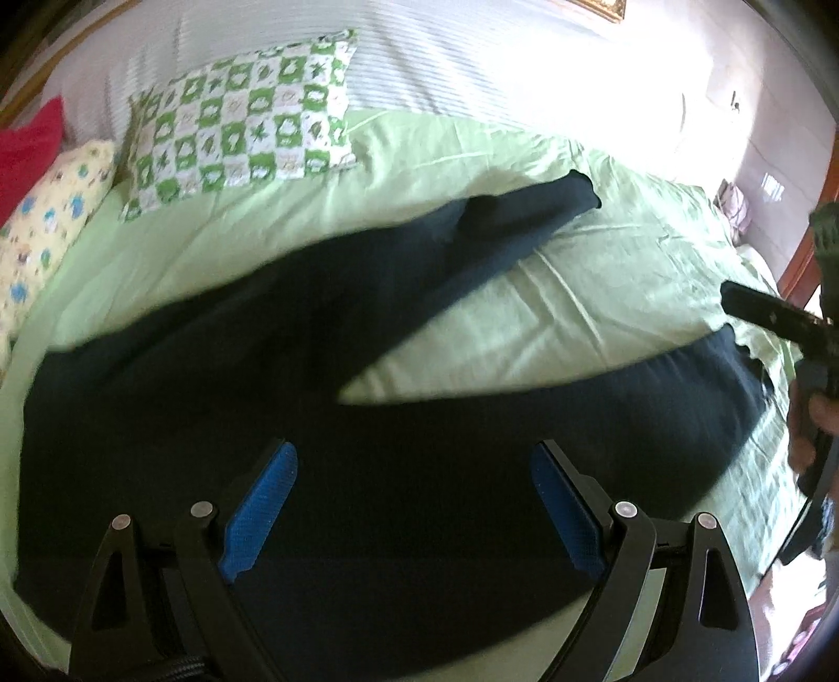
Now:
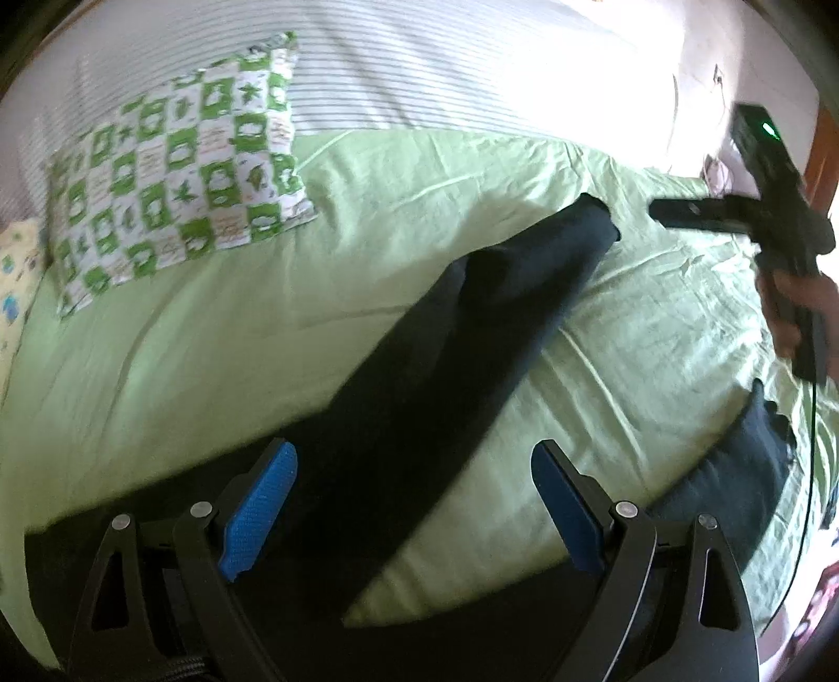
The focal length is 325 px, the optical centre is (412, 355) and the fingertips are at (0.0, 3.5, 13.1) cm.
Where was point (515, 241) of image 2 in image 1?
[508, 193]
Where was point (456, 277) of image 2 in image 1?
[456, 209]
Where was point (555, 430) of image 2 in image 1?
[522, 307]
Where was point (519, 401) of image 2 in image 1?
[495, 287]
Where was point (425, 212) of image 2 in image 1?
[441, 172]
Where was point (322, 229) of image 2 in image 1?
[360, 173]
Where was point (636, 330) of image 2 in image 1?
[604, 262]
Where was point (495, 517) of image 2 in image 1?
[466, 351]
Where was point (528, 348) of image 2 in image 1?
[506, 257]
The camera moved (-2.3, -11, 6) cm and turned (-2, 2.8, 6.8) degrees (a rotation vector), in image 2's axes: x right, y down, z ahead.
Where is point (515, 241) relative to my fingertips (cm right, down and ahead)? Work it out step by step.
Same point in image 1: (508, 193)
Lens distortion: too large to triangulate
Estimated depth ≈ 27.6 cm
Right of the camera ≈ 9.4 cm
Down from the camera ≈ -10.5 cm
Offset = (right, down, depth) − fingertips = (9.4, -10.5, 27.6) − (0.0, 3.5, 13.1) = (9.4, -14.0, 14.5) cm
Is that point where the fingertips would close? no
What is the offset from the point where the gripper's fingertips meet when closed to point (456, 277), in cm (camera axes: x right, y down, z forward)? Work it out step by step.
Same point in image 1: (456, 209)
Lens distortion: too large to triangulate
Estimated depth ≈ 26.0 cm
Right of the camera ≈ 3.6 cm
Down from the camera ≈ -6.4 cm
Offset = (right, down, depth) − fingertips = (3.6, -6.4, 26.0) − (0.0, 3.5, 13.1) = (3.6, -9.9, 12.9) cm
Is that point where the fingertips would close? no
